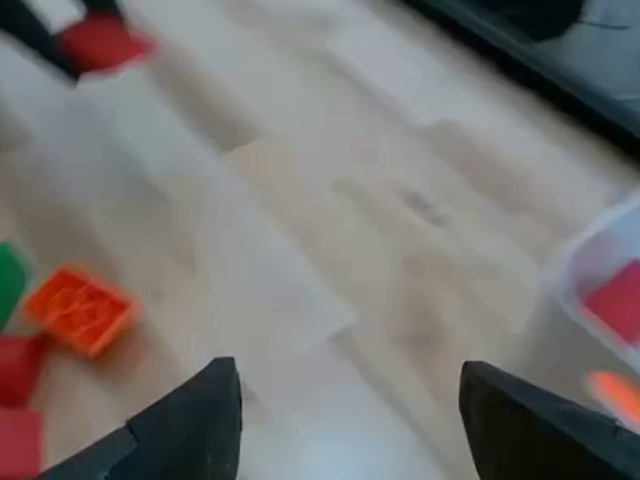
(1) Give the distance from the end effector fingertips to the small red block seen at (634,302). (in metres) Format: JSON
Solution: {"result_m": 0.212}
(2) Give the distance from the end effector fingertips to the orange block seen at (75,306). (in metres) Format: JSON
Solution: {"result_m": 0.196}
